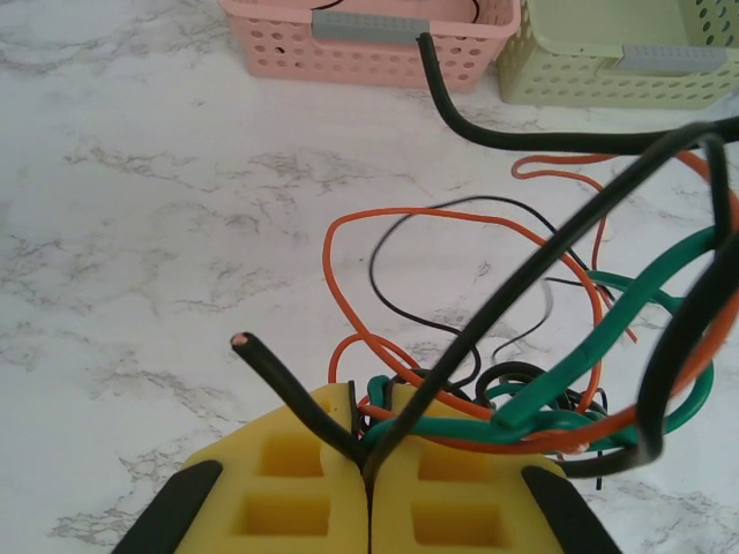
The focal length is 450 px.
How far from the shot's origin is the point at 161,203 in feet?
1.12

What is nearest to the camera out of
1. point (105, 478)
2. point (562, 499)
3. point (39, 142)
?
point (562, 499)

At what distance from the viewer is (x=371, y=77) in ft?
1.22

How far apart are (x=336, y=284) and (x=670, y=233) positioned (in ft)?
0.93

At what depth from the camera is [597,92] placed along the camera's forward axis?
0.37 meters

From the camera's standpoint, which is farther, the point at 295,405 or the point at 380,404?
the point at 380,404

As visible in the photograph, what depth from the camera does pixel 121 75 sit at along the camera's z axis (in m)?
0.37

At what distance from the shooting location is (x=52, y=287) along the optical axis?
31.9 cm

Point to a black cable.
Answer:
(290, 387)

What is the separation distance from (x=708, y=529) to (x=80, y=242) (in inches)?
19.60

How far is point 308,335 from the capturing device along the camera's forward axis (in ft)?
1.07

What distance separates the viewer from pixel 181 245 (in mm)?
335

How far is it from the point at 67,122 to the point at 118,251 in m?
0.12

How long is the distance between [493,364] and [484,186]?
144 millimetres

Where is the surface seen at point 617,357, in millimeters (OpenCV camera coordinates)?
(192, 62, 344)

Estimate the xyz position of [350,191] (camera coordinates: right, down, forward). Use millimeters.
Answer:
(-13, -68, 359)

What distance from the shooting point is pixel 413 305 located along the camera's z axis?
34.0 centimetres

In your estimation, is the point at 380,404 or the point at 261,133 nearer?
the point at 380,404
